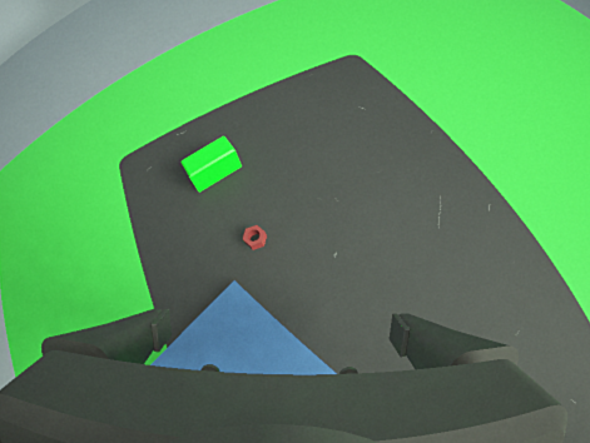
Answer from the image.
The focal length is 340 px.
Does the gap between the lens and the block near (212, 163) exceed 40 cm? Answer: no
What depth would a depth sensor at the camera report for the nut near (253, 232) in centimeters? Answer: The nut near (253, 232) sits about 21.6 cm away.
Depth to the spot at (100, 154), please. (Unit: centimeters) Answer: Its depth is about 28.1 cm.
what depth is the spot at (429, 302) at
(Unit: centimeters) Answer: Looks like 18.5 cm.
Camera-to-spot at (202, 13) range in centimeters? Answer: The spot at (202, 13) sits about 203.6 cm away.
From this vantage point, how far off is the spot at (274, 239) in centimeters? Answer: I'd estimate 21.6 cm.
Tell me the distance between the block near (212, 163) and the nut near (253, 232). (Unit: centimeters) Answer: It comes to 5.7 cm.
